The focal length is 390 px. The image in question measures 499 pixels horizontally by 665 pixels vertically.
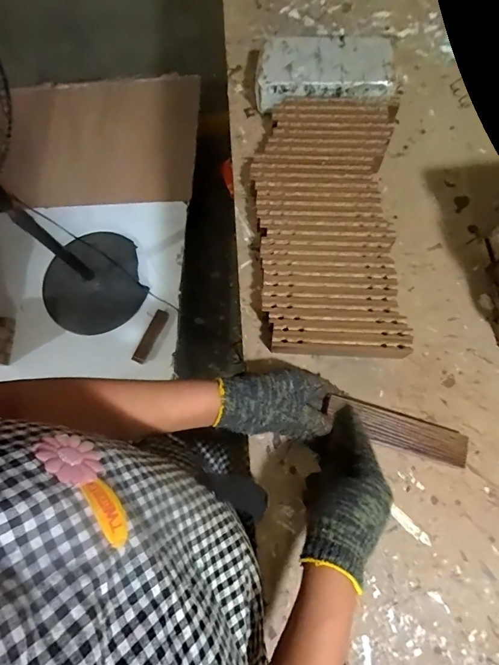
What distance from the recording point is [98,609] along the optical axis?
0.631 feet

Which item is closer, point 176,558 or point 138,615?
point 138,615

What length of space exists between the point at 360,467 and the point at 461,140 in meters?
0.524

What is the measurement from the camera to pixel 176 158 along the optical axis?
1478mm

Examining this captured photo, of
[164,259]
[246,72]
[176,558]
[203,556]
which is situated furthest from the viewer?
[164,259]

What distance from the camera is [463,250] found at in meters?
0.558

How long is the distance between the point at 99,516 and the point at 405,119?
667 millimetres

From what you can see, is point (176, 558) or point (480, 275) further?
point (480, 275)

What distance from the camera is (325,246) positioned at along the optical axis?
52.1 centimetres

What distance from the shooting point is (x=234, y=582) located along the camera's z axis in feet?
0.984

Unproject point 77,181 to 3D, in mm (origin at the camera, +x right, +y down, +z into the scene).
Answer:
(-664, -585, 1516)

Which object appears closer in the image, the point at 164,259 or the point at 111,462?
the point at 111,462

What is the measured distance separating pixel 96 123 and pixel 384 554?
1622 millimetres

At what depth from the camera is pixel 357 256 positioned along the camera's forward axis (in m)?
0.517

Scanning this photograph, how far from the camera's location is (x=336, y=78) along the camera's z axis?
56.7 centimetres

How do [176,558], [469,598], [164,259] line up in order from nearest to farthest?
[176,558] → [469,598] → [164,259]

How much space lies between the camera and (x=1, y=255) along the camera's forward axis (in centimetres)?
129.3

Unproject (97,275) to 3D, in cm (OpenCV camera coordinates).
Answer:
(-50.6, -18.9, 130.7)

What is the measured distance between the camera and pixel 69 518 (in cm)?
20.7

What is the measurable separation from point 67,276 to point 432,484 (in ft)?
4.030

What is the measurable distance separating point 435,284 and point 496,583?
36.4 cm

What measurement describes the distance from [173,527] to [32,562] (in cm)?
10.4

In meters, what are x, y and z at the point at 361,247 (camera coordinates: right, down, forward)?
(0.149, -0.112, 0.520)
